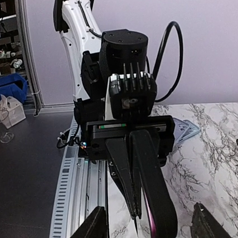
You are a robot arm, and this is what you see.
| the case located at 154,180 forward distance from tips along the gripper's pointing direction | 1.2 centimeters |
| fingertip centering move for the case located at 154,180 | 0.3 centimeters to the right, then 1.5 centimeters up |
